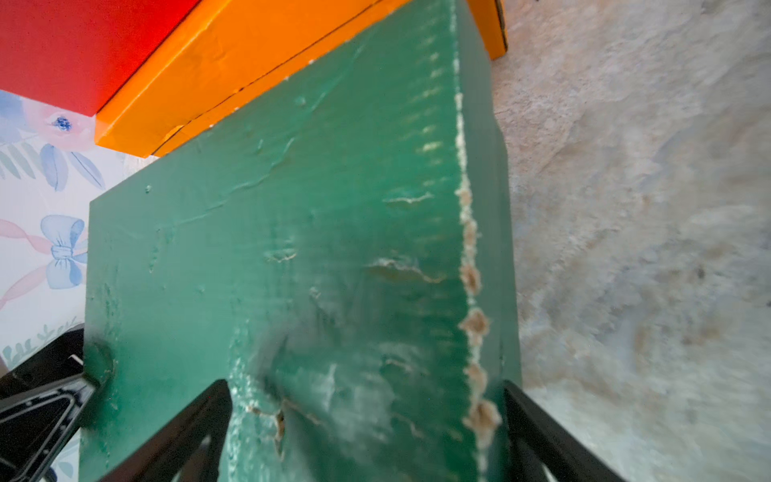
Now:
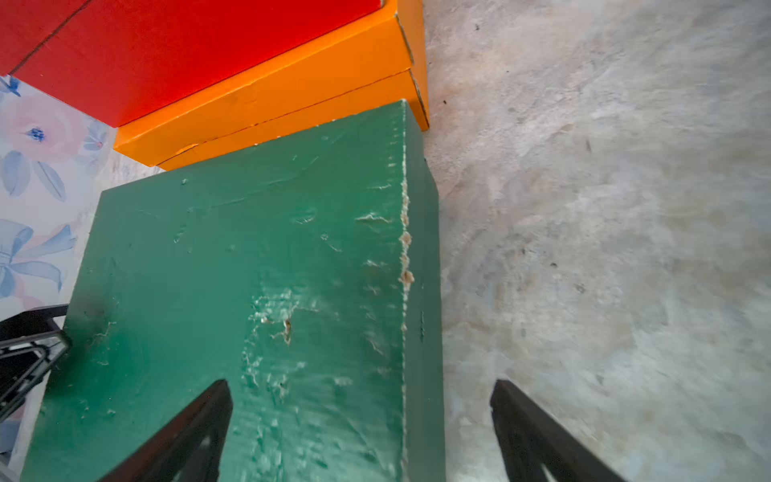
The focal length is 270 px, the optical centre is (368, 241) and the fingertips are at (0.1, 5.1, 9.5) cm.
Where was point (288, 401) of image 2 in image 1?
out of view
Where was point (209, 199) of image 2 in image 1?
[174, 214]
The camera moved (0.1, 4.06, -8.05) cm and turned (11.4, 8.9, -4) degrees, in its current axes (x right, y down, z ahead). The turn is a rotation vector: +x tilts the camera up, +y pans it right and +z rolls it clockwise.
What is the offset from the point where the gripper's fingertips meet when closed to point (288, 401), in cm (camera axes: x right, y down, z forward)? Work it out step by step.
In image 1: out of view, so can't triangulate
Depth by eye ~ 14.6 cm
Right of the camera ~ -4.3 cm
Down from the camera ~ 8.0 cm
Offset = (right, down, depth) - fingertips = (-4.3, 8.0, 14.6) - (0.1, 5.1, 9.5) = (-4.4, 2.9, 5.1) cm
Between the fingers? no
